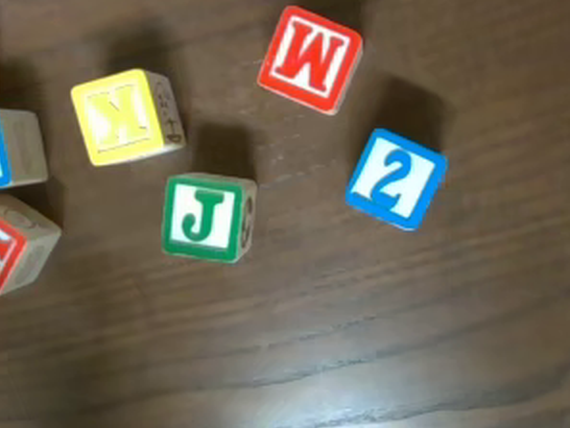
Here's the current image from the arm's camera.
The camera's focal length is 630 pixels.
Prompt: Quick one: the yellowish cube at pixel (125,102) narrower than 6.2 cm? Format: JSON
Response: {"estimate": true}

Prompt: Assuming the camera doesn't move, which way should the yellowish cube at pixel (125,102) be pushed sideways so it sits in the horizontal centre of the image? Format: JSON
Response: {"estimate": "right"}

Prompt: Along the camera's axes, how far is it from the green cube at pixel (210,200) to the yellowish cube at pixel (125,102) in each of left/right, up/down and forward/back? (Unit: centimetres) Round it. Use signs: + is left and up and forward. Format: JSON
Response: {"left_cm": 3, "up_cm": 4, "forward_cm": 0}

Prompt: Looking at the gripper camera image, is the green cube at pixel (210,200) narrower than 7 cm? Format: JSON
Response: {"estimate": true}

